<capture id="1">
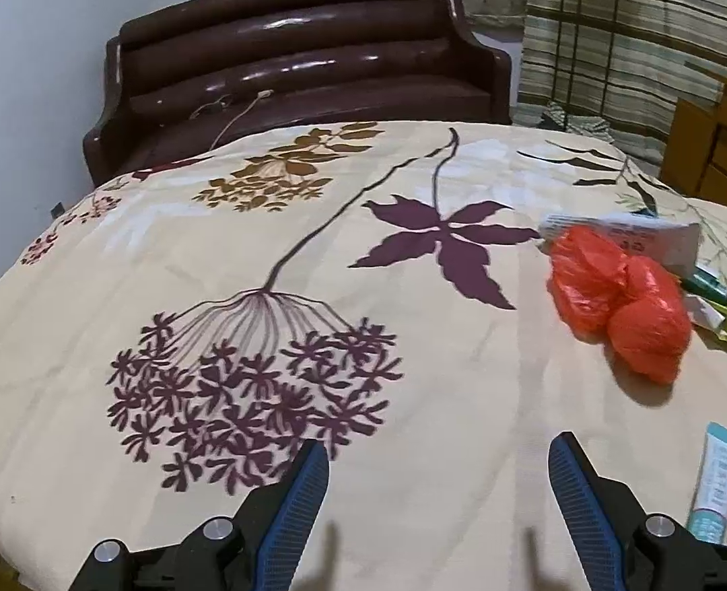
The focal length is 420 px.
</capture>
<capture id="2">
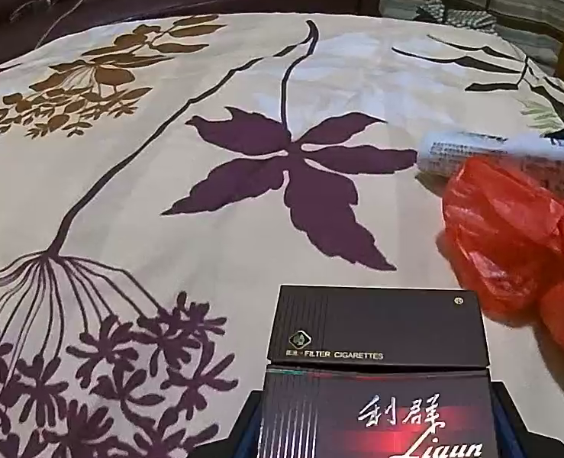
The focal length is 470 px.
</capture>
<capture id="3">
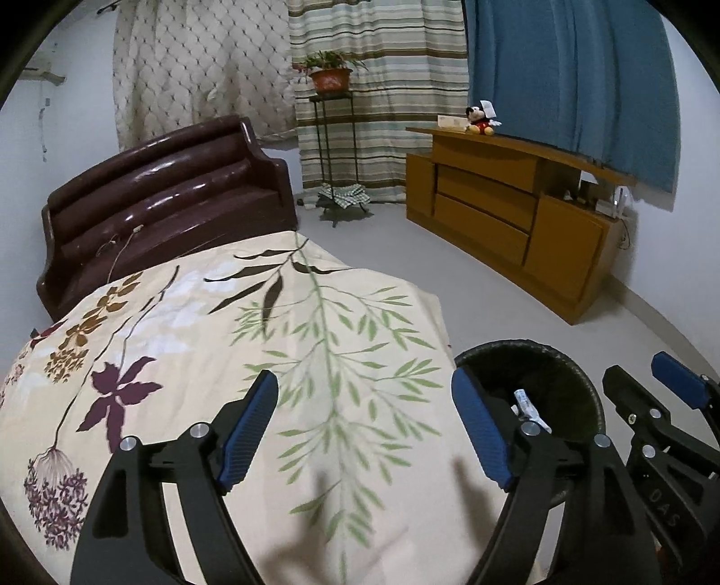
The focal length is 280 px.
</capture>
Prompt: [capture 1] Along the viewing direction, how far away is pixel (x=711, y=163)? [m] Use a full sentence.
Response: The scene depth at pixel (x=711, y=163) is 1.174 metres.

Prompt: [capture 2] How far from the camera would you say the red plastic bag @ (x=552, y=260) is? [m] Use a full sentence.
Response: The distance between the camera and the red plastic bag @ (x=552, y=260) comes out to 0.139 metres.

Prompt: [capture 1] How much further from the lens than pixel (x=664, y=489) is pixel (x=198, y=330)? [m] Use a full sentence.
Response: The depth gap between pixel (x=664, y=489) and the farther pixel (x=198, y=330) is 0.102 metres.

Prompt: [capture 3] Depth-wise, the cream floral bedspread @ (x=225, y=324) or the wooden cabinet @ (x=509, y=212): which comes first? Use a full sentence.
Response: Between the cream floral bedspread @ (x=225, y=324) and the wooden cabinet @ (x=509, y=212), the one closer to the camera is the cream floral bedspread.

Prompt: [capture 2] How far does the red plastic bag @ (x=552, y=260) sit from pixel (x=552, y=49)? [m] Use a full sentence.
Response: The segment joining pixel (x=552, y=49) and the red plastic bag @ (x=552, y=260) has a length of 2.312 metres.

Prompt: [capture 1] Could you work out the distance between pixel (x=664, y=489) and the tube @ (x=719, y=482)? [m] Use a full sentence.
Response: Going straight from pixel (x=664, y=489) to the tube @ (x=719, y=482) covers 0.026 metres.

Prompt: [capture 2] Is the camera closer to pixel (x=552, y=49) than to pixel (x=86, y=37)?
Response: no

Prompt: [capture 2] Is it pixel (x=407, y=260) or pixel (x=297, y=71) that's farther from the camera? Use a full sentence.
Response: Seen from the camera, of pixel (x=407, y=260) and pixel (x=297, y=71) the further one is pixel (x=297, y=71).

